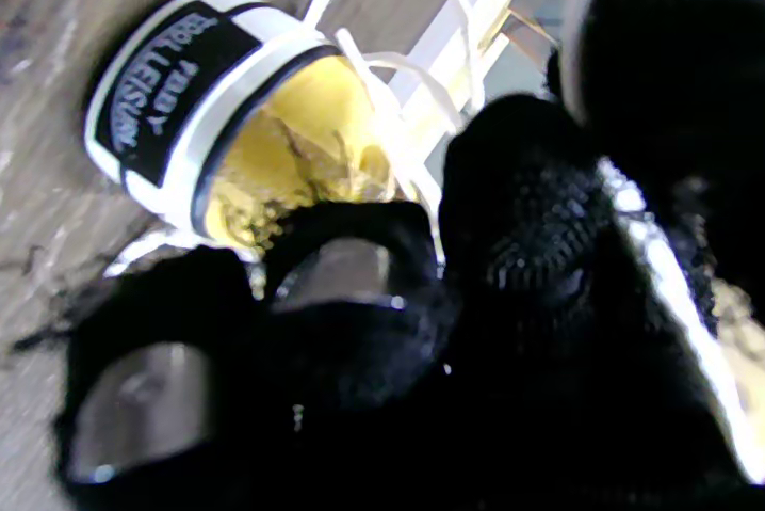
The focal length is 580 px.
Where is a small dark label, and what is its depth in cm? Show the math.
Location: (197, 43)
Edges: (118, 157), (221, 13)
Size in pixels = sqrt((221 - 118)^2 + (157 - 13)^2) = 177 px
Physical size ≈ 4.3 cm
Depth = focal length * physical size / size in pixels = 580 * 4.3 / 177 = 14.1 cm
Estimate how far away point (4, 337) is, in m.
0.171
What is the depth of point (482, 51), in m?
0.436
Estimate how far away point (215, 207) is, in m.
0.143
